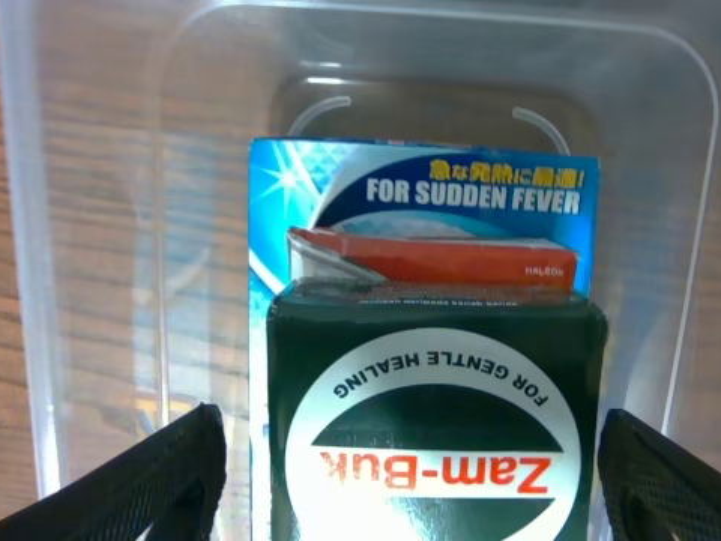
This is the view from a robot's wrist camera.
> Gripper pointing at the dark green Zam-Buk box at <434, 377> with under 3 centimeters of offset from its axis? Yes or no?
Yes.
